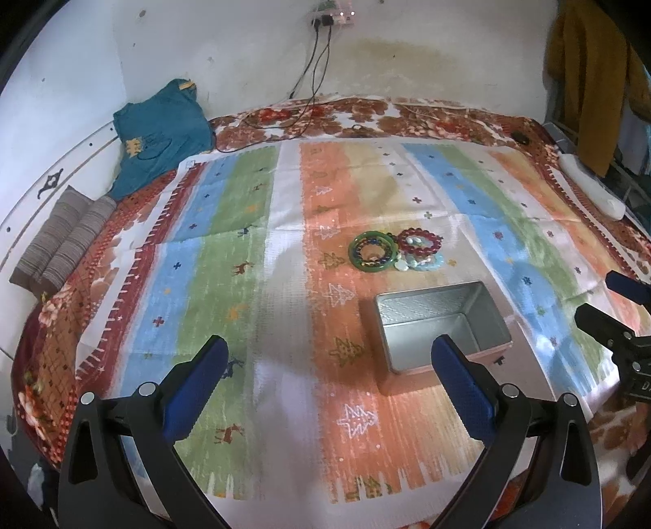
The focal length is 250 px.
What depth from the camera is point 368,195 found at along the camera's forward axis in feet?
1.611

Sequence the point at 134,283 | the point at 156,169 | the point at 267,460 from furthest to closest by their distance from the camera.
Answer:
1. the point at 156,169
2. the point at 134,283
3. the point at 267,460

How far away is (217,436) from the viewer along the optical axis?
0.202 meters

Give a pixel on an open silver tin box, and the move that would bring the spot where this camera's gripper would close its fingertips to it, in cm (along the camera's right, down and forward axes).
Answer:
(444,322), offset (14.5, 3.3, 15.9)

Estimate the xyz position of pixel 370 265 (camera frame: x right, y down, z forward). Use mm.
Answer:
(61, -4, 371)

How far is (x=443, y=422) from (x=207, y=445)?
0.252 metres

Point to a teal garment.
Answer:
[161, 134]

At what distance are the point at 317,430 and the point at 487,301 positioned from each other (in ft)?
0.770

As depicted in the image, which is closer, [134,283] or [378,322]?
[378,322]

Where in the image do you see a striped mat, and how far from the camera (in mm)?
(252, 284), 348 mm

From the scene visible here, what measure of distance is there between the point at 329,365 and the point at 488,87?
51.48 inches

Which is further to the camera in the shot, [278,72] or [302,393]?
[278,72]

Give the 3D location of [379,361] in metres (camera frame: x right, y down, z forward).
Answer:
(0.057, 0.108, 0.270)

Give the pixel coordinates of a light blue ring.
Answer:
(435, 261)

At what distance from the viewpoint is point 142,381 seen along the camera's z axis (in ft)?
0.770

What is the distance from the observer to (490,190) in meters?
0.519

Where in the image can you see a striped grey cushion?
[61,240]

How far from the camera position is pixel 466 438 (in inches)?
7.33

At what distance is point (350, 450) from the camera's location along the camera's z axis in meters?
0.196

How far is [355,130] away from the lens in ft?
2.473

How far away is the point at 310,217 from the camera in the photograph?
448 mm

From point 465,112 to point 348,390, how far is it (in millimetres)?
1159

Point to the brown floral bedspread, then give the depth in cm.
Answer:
(366, 111), 82.2 cm
